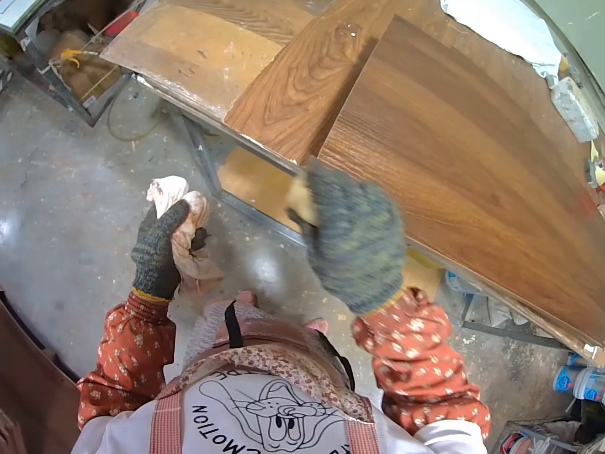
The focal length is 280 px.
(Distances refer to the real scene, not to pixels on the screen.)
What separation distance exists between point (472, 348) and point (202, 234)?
5.716ft

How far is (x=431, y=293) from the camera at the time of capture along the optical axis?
137.6 cm

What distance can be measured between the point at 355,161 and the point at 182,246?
0.239 metres

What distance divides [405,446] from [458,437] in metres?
0.068

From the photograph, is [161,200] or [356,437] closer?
[356,437]

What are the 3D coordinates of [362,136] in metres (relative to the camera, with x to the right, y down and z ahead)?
(0.067, -0.103, 0.304)

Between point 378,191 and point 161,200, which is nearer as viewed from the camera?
point 378,191

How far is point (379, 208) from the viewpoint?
8.95 inches

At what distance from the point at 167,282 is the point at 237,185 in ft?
3.062

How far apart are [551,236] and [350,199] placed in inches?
16.45

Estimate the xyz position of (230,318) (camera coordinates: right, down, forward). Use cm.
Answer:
(-12.8, 15.8, 46.0)

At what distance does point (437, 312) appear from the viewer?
271 millimetres

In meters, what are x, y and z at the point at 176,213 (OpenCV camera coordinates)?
(-0.155, -0.016, 0.318)

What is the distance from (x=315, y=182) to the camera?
0.725 ft

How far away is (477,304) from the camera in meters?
1.404

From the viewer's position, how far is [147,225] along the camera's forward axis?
1.048 feet

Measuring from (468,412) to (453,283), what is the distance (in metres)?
1.288

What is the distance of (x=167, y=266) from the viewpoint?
0.312 meters

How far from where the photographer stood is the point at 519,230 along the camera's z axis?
0.334 metres

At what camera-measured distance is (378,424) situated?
202mm
